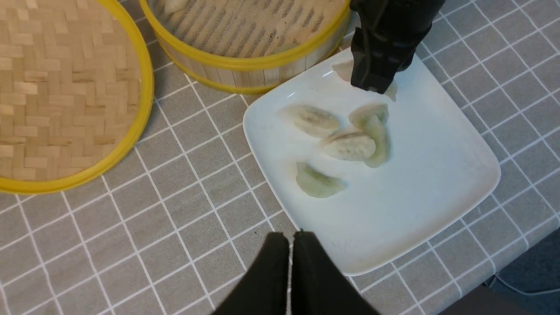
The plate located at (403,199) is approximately 237 mm in width.
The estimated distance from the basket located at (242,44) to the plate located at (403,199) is 262 mm.
